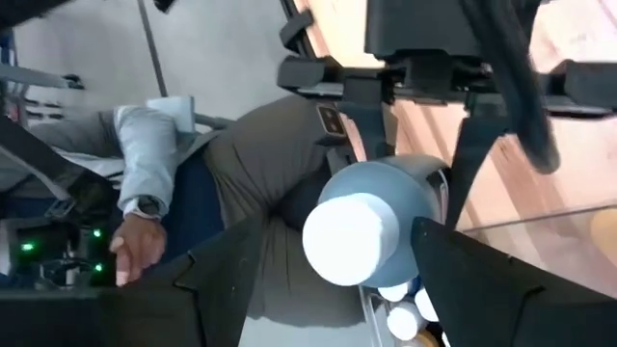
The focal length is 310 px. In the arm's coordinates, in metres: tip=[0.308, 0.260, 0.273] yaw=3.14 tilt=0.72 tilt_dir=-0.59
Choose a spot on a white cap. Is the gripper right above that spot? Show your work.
White cap: pixel (406, 322)
Going straight down, the gripper lands at: (473, 196)
Gap right in the picture ≈ -0.039 m
Gap up in the picture ≈ -0.108 m
Picture right, in the arm's axes = (cos(yaw), sin(yaw)) = (cos(3.14), sin(3.14)) = (-1.000, 0.002)
Picture up, in the arm's axes = (-sin(yaw), cos(yaw)) = (-0.002, -1.000)
Move = gap right × picture right + gap up × picture up = -0.039 × (-1.000, 0.002) + (-0.108) × (-0.002, -1.000) = (0.039, 0.108) m
New position = tip + move = (0.308, 0.260) + (0.039, 0.108) = (0.347, 0.368) m
Distance to move = √(0.039² + 0.108²) = 0.115 m
Lined up (within 0.02 m)? 0.115 ≥ 0.02, so no
